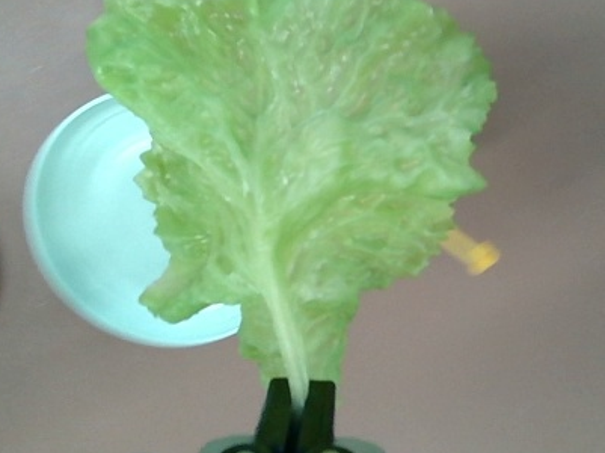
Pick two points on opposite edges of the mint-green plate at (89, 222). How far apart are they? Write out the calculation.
Actual size ~ 18.3 cm
Opposite edges: (57, 129), (169, 346)
Size in pixels = sqrt((169 - 57)**2 + (346 - 129)**2) = 244 px
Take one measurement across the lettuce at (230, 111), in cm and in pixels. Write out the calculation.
Actual size ~ 11.2 cm
Opposite edges: (97, 19), (436, 253)
Size in pixels = sqrt((436 - 97)**2 + (253 - 19)**2) = 412 px
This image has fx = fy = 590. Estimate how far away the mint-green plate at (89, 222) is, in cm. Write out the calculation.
Distance = focal length * actual size / size in pixels = 590 * 18.3 / 244 = 44.2 cm
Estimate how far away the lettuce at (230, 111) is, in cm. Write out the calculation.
Distance = focal length * actual size / size in pixels = 590 * 11.2 / 412 = 16.0 cm
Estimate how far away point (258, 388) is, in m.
0.496
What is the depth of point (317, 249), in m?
0.158
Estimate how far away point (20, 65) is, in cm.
41.3
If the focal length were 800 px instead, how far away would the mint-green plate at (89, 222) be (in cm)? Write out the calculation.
Distance = focal length * actual size / size in pixels = 800 * 18.3 / 244 = 60.0 cm
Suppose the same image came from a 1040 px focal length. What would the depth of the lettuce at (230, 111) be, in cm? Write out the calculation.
Distance = focal length * actual size / size in pixels = 1040 * 11.2 / 412 = 28.3 cm
